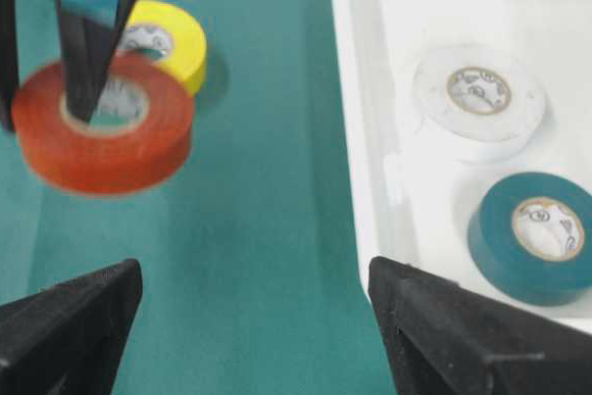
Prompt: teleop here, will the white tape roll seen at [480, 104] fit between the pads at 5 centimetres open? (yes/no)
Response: No

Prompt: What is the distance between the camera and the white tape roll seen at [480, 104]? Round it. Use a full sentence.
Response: From the viewpoint of this photo, the white tape roll seen at [480, 104] is 15 inches away.

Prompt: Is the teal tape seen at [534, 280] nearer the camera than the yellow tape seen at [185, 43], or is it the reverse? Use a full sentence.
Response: Between the teal tape seen at [534, 280] and the yellow tape seen at [185, 43], the one closer to the camera is the teal tape.

